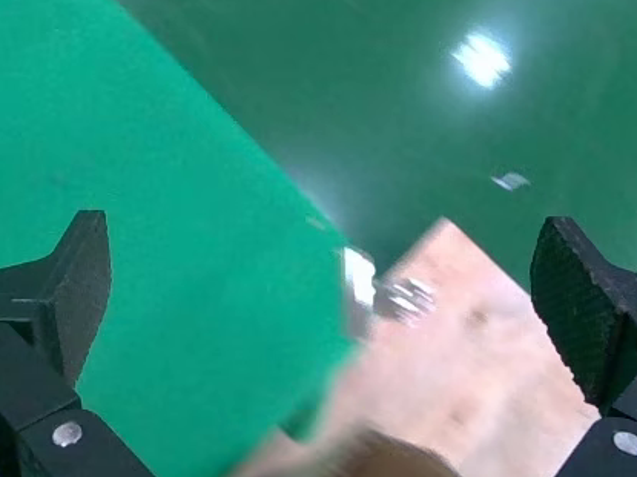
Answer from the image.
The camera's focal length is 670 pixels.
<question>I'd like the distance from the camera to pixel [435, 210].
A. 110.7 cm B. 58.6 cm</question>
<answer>B.</answer>
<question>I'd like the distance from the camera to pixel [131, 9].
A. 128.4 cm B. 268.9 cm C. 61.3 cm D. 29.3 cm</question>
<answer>C.</answer>
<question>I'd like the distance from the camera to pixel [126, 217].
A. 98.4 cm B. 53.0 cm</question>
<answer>B.</answer>
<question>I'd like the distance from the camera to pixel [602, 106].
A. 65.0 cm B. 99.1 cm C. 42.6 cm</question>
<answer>A.</answer>
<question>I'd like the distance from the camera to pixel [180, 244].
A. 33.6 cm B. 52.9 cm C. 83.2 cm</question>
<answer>B.</answer>
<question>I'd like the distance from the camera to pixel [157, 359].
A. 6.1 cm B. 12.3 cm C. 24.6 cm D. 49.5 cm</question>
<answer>D.</answer>
